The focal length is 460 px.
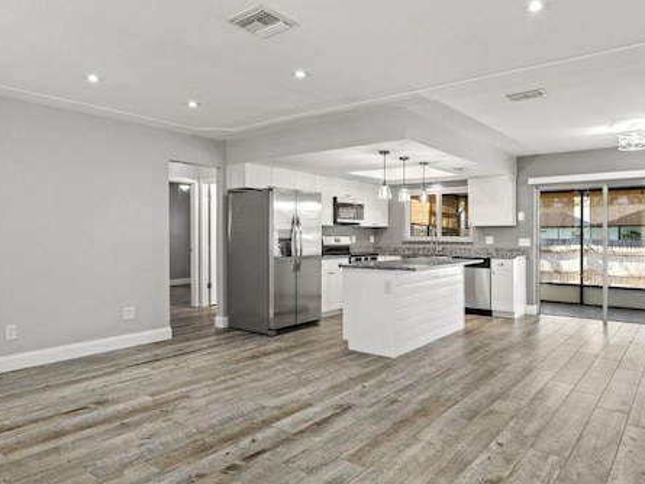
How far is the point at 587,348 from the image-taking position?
4.86 m

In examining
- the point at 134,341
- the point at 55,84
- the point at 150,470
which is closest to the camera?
the point at 150,470

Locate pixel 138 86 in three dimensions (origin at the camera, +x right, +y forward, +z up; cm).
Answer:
(-159, 421, 136)

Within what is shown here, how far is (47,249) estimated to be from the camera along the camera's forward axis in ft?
15.9

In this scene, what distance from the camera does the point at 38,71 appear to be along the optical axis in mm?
3910

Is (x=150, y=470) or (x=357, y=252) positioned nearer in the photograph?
(x=150, y=470)

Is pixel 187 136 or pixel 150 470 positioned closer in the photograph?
pixel 150 470

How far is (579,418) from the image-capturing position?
3.01m

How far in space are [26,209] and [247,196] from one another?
234 cm

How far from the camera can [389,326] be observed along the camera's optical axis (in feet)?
15.3

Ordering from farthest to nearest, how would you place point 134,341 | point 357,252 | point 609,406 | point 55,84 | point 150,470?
point 357,252, point 134,341, point 55,84, point 609,406, point 150,470

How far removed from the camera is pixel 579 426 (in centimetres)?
287

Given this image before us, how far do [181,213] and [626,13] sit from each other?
9.85 m

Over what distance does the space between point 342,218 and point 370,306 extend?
2.89 meters

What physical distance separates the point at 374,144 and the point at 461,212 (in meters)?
3.70

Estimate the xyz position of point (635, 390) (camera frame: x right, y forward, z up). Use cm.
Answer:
(253, 351, -120)

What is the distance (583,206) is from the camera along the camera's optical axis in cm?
724

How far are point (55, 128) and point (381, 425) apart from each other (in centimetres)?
430

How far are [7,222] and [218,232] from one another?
7.95 ft

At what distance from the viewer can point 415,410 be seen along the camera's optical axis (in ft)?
10.6

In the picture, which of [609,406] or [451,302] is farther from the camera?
[451,302]

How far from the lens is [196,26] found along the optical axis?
301 centimetres

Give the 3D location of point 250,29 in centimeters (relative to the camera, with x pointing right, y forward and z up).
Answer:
(-45, 301, 135)
